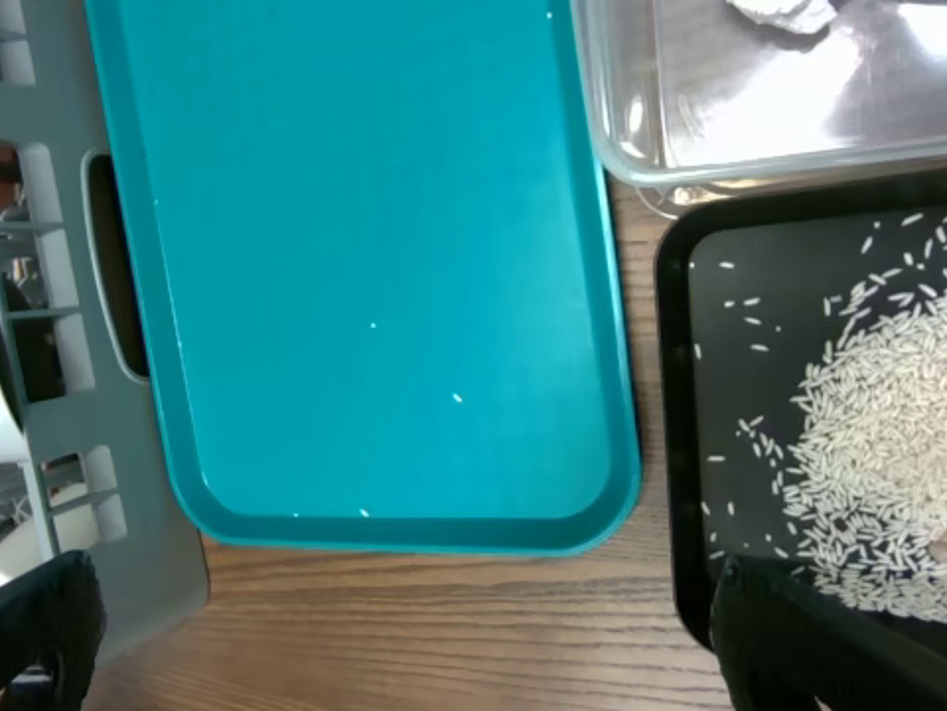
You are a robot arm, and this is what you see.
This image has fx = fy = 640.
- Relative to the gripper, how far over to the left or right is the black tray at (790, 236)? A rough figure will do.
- right by 158mm
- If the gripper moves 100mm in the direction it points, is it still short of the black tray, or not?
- yes
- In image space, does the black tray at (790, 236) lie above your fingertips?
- yes
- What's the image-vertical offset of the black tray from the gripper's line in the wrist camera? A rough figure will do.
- up by 6mm
